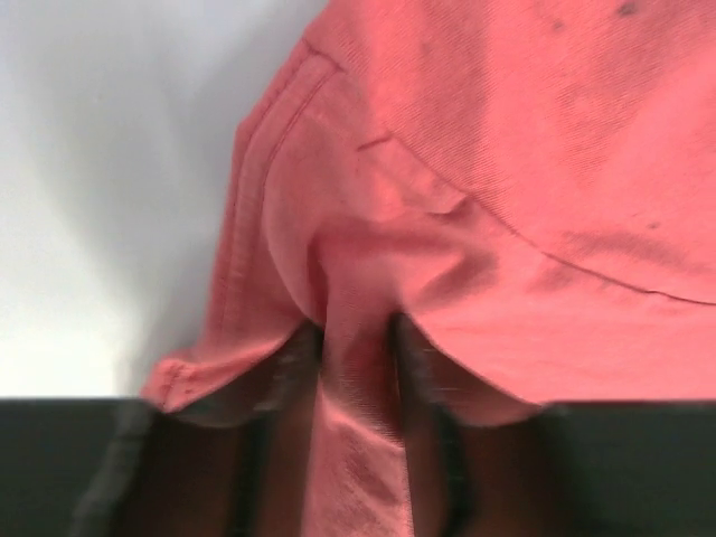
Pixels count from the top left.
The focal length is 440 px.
distance from camera to the surface at column 553, row 55 ... 11 cm
depth difference (the surface at column 597, row 222 farther than the surface at column 352, row 78) ... 2 cm
nearest to cam (the surface at column 284, row 104|the surface at column 540, row 382) ... the surface at column 284, row 104
the surface at column 284, row 104–the surface at column 352, row 78 distance ... 2 cm
